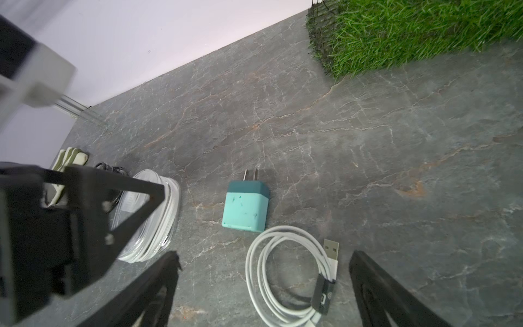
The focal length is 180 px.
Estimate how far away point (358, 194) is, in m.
0.17
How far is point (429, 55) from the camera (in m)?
0.19
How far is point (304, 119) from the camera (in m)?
0.23
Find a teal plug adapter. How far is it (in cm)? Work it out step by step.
Location: (245, 208)
Edge pixels: (225, 199), (268, 205)
Size in the image = √((268 - 225)² + (205 - 199)²) = 43 px
Actual size ≈ 4.5 cm
Depth = focal length × actual size / size in the image = 180 × 4.5 / 43 = 18.8 cm
